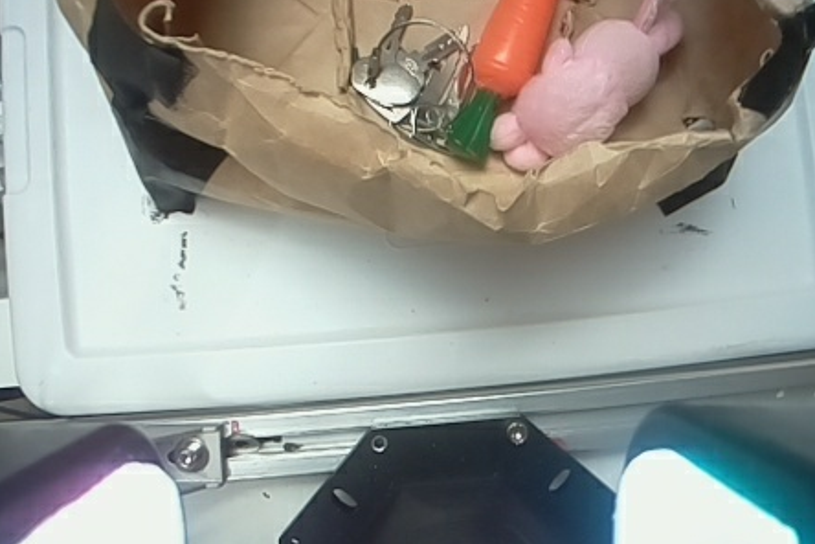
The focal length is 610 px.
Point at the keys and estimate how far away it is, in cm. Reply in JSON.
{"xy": [410, 72], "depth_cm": 28.1}
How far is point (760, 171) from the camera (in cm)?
27.7
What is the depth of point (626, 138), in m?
0.266
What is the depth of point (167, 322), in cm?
28.2
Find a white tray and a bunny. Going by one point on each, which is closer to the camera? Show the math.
White tray: pixel (424, 315), depth ~ 27.8 cm
Bunny: pixel (599, 74), depth ~ 24.2 cm
Depths: 24.2 < 27.8
Answer: bunny
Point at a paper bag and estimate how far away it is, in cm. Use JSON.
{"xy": [279, 136], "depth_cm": 16.4}
